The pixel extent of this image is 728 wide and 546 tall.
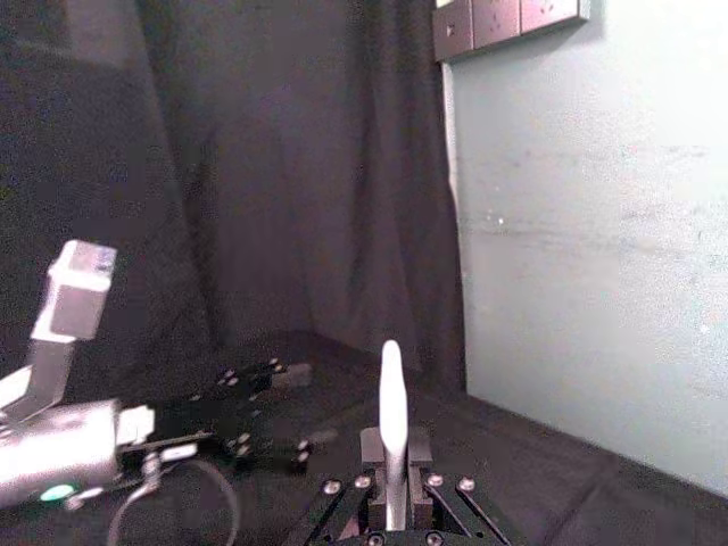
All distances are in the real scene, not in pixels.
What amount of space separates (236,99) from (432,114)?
0.359 m

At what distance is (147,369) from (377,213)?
1.638 ft

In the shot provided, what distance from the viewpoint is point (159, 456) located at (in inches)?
12.54

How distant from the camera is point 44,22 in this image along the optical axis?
0.597m

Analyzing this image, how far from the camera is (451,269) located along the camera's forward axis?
2.931 feet

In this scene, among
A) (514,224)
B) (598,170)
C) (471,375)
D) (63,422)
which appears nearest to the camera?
(63,422)

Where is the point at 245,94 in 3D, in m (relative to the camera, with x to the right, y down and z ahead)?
(-0.197, -0.299, 0.745)

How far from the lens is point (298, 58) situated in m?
0.767

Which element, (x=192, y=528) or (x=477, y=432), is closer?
(x=192, y=528)

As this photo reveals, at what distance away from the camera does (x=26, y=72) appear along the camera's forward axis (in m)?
0.599

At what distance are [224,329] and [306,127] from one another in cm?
39.7

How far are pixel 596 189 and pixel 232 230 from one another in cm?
60.5

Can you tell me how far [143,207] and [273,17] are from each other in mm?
378

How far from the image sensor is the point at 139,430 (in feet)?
1.054

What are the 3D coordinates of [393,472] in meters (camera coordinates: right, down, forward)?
(0.010, 0.064, 0.144)

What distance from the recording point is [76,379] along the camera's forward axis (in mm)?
704

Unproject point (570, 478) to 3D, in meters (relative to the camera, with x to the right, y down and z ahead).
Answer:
(0.191, 0.189, 0.409)

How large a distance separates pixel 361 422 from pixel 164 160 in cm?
50.2

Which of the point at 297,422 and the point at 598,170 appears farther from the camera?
the point at 598,170

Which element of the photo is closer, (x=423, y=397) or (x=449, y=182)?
(x=423, y=397)

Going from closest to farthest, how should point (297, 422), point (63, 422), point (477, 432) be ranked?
point (63, 422) → point (477, 432) → point (297, 422)

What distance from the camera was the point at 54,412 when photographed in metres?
0.306

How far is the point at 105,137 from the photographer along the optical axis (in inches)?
25.81
